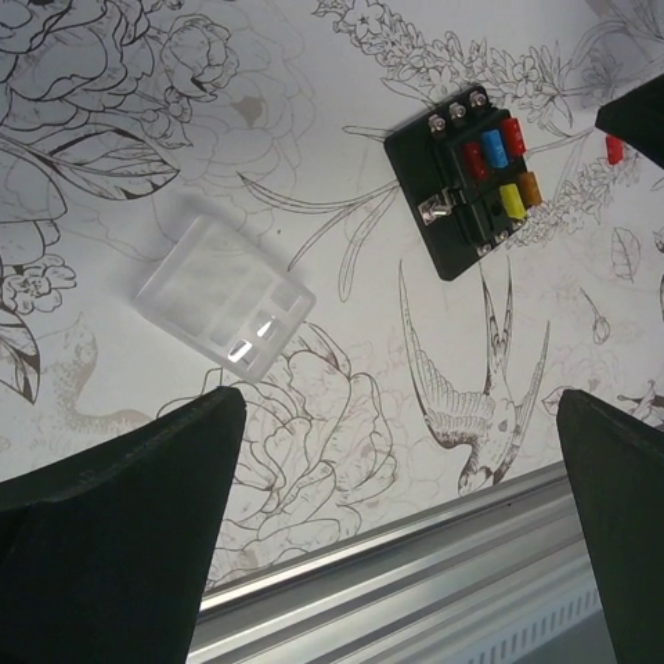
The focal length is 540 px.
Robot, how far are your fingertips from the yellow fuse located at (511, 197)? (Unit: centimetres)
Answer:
17.9
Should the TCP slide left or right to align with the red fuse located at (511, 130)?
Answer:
right
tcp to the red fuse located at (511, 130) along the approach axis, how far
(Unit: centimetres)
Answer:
17.8
